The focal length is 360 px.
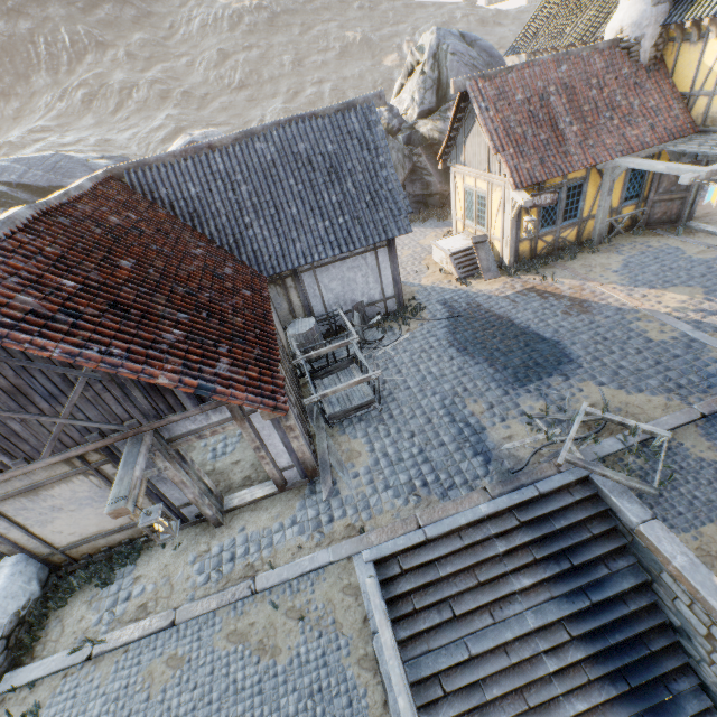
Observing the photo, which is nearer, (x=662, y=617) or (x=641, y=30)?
(x=662, y=617)

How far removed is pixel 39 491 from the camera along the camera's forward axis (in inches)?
241

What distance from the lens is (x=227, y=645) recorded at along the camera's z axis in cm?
579

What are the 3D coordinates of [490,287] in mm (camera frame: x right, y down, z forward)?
(4581, -2476, 12477)

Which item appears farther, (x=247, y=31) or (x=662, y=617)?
(x=247, y=31)

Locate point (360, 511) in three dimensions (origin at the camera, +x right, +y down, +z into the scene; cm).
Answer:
(3, 302, 709)

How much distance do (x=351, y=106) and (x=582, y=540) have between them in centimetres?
1168

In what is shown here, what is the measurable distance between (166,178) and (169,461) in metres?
7.61

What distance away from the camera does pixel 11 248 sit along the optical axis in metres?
4.94

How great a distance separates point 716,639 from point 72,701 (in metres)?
9.79

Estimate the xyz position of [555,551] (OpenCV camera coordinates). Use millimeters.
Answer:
(3505, 3445, 6391)

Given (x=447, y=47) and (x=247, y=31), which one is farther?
(x=247, y=31)

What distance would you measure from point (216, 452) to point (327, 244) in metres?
6.17

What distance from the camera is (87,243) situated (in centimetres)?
610

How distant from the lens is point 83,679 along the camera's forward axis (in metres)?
5.84

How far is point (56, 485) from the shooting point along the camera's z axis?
20.2ft

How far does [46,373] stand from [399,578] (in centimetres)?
632

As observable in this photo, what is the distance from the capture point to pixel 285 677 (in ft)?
17.5

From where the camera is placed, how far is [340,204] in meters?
9.90

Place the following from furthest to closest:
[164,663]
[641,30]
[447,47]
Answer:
[447,47] → [641,30] → [164,663]

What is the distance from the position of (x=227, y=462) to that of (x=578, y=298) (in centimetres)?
1105

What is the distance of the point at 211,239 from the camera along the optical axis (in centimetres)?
957

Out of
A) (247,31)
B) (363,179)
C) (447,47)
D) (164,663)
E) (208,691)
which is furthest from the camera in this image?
(247,31)
